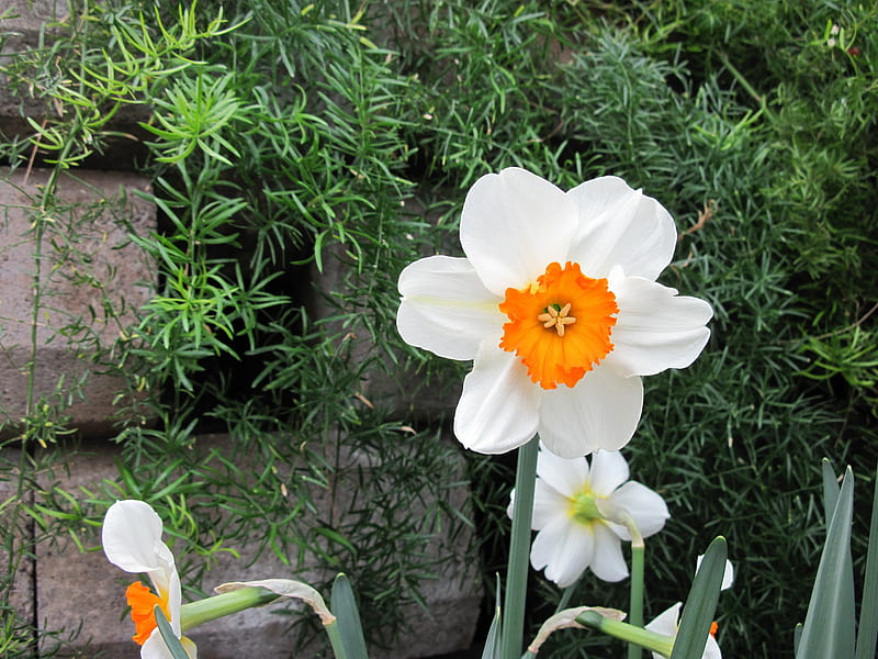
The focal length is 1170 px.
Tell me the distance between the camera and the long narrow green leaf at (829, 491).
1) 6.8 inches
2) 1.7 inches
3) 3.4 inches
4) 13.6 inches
4

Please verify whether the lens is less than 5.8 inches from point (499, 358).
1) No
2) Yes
1

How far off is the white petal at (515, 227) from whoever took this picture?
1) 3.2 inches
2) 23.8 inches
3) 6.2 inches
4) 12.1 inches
4

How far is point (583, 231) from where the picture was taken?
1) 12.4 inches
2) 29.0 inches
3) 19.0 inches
1

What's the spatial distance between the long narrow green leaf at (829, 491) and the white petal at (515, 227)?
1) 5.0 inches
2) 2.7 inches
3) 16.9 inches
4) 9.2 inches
1

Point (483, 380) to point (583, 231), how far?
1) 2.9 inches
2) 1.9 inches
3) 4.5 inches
2

